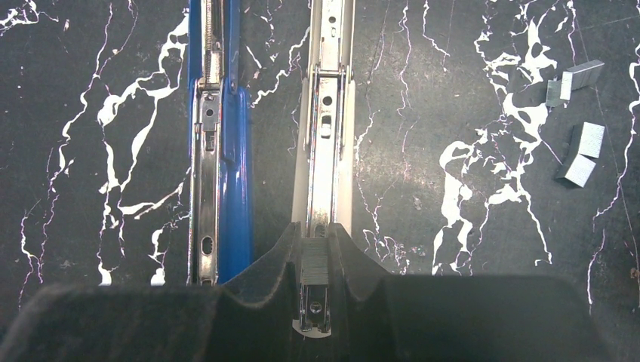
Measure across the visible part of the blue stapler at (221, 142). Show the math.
Real size ≈ 3.4 cm
Opposite edges: (189, 142), (250, 142)
Size in the image = 250 − 189 = 61 px
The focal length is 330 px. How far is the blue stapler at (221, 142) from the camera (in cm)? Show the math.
Distance from the camera = focal length × real size / size in the image = 330 × 3.4 / 61 = 18.4 cm
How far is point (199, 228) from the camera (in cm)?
17.0
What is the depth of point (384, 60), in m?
0.203
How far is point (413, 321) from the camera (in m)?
0.035
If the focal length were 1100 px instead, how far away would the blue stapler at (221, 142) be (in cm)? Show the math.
Distance from the camera = focal length × real size / size in the image = 1100 × 3.4 / 61 = 61.3 cm
